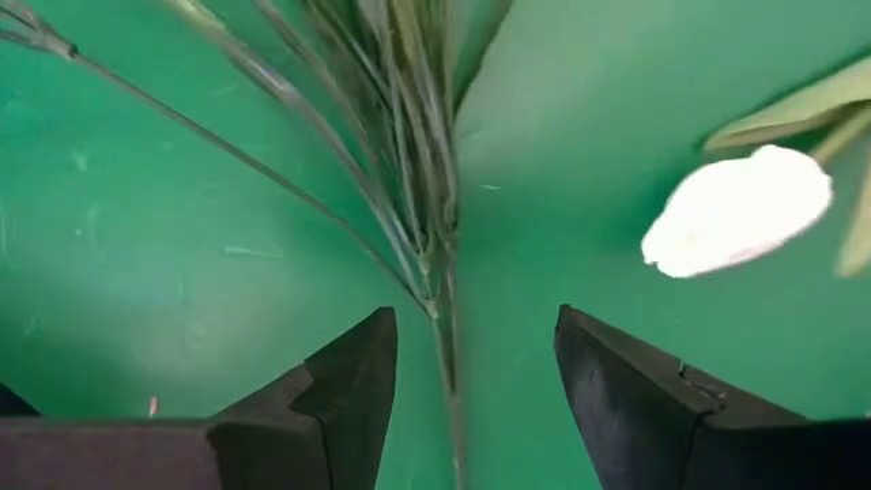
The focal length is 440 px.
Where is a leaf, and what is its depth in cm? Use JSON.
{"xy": [818, 104], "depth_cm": 12.6}
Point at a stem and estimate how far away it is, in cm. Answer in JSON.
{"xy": [851, 128], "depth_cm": 12.6}
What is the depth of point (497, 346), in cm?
15.0
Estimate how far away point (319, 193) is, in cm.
13.0
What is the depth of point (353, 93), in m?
0.122
